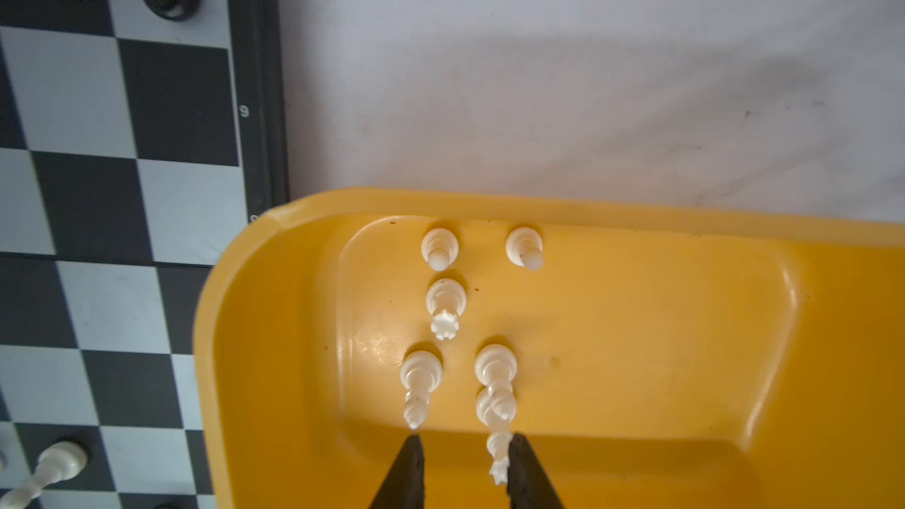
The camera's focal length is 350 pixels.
[request] Need to know: does aligning with the yellow tray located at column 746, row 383 require a leftward move of the jaws? (yes/no)
[reply] No
[request] What left-right and up-down translation of the end effector aligns it with the white pawn located at column 63, row 460, leaving depth alone? Tell me briefly.
[reply] Shift it 6.7 inches left and 2.1 inches down.
[request] Tell me how much farther the gripper must advance to line up with the yellow tray. Tell me briefly.
[reply] About 2.7 inches.
